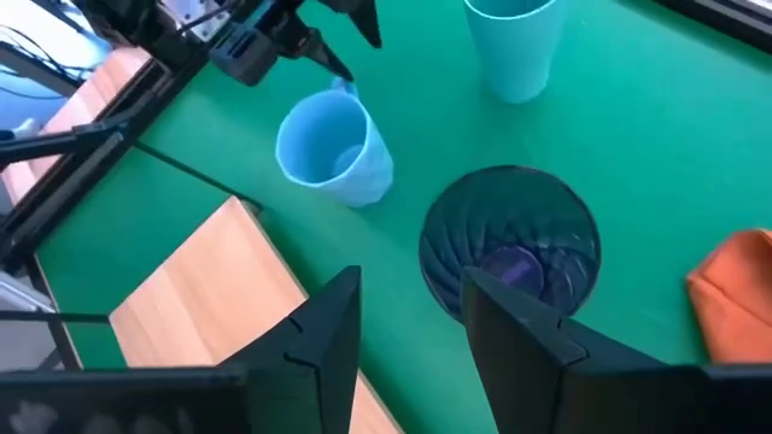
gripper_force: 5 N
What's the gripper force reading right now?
The gripper force reads 5 N.

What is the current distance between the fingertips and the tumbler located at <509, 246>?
24.9cm

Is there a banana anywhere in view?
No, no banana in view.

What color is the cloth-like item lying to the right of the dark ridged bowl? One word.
Orange

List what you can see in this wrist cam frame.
Two light blue cups, a dark ridged bowl, a wooden board, an orange cloth-like item and black robot grippers on a green surface.

